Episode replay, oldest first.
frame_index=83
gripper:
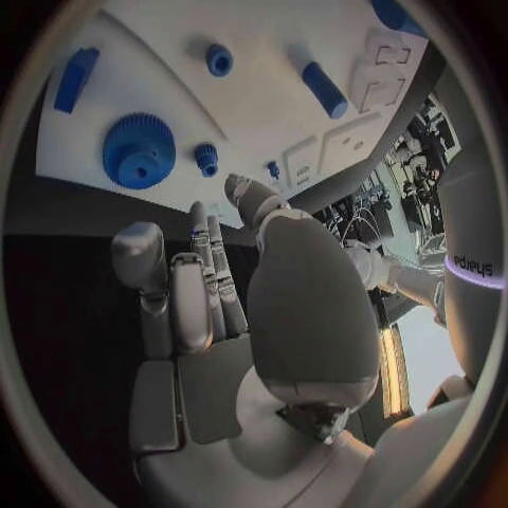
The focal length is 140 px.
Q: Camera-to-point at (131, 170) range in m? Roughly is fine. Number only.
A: 0.08
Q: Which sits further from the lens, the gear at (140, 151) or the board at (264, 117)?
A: board
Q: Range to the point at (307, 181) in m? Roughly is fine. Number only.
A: 0.27
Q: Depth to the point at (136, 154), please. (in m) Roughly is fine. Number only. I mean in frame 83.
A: 0.07
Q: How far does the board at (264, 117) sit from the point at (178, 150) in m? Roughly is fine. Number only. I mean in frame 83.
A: 0.09
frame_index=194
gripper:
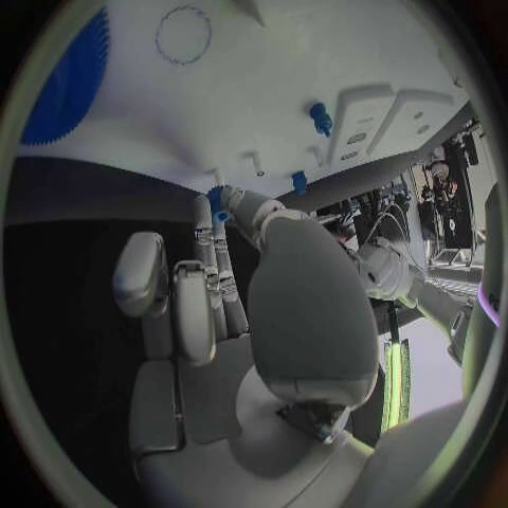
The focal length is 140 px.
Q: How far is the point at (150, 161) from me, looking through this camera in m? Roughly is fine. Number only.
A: 0.09
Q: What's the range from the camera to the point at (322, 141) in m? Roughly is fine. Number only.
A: 0.13
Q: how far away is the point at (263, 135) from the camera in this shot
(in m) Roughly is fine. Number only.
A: 0.11
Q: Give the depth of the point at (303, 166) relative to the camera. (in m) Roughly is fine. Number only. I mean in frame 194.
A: 0.18
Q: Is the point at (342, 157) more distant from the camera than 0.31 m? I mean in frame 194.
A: no
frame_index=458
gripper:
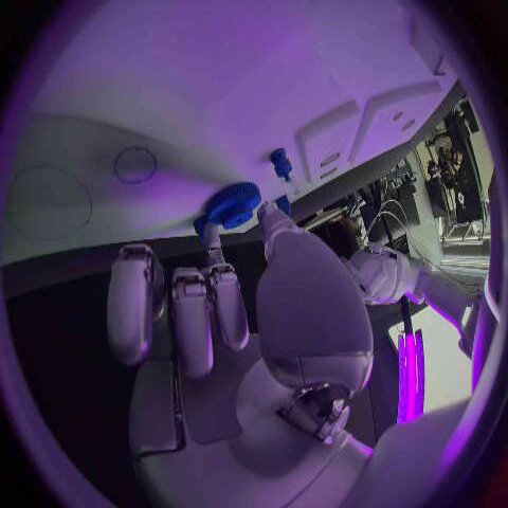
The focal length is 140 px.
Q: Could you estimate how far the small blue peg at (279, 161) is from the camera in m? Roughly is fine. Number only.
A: 0.10
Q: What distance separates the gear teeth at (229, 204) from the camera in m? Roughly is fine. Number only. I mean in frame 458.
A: 0.13
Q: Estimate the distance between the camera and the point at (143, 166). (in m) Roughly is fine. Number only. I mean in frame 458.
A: 0.06
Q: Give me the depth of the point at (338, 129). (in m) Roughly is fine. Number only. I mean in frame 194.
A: 0.10
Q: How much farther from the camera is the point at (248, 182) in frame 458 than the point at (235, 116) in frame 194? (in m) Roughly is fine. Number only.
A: 0.05
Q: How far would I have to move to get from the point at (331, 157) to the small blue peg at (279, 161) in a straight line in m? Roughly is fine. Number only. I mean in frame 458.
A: 0.07
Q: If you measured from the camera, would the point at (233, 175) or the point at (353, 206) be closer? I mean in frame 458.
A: point at (233, 175)
